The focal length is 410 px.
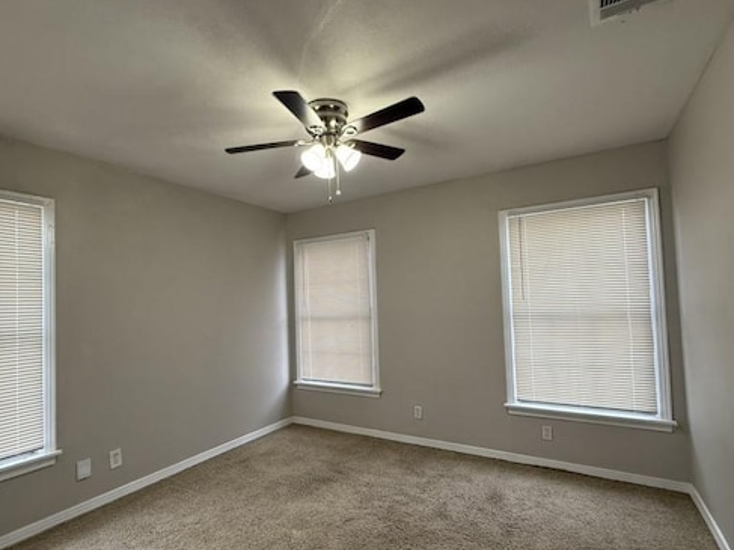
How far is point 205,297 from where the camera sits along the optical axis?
3.81 meters

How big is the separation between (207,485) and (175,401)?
30.5 inches

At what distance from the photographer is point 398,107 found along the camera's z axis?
1870 millimetres

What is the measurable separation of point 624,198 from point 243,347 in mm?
3639

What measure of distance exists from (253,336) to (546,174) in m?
3.21

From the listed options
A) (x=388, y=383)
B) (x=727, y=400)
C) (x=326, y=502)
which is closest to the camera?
(x=727, y=400)

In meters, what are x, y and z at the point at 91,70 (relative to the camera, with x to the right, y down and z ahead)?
(-1.30, -0.96, 1.89)

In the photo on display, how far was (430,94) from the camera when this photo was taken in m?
2.29

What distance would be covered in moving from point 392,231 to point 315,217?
1.00m

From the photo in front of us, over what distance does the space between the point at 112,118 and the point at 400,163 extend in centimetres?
205

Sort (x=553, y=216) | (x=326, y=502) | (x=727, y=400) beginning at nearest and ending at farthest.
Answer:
(x=727, y=400), (x=326, y=502), (x=553, y=216)

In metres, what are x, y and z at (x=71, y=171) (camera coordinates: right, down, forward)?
(-2.13, -0.74, 2.84)

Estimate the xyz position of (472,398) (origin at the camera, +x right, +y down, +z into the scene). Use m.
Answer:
(0.96, 1.14, 3.75)

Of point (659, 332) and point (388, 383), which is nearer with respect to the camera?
point (659, 332)

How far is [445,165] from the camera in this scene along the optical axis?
3.50 m

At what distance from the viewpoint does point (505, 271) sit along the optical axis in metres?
3.68

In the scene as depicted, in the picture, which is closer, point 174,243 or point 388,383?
point 174,243

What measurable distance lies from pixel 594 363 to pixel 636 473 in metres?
0.84

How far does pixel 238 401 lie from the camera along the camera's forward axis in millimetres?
4058

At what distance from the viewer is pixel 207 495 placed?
9.71 ft

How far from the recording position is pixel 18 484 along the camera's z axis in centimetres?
239

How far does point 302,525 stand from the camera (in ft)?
8.43
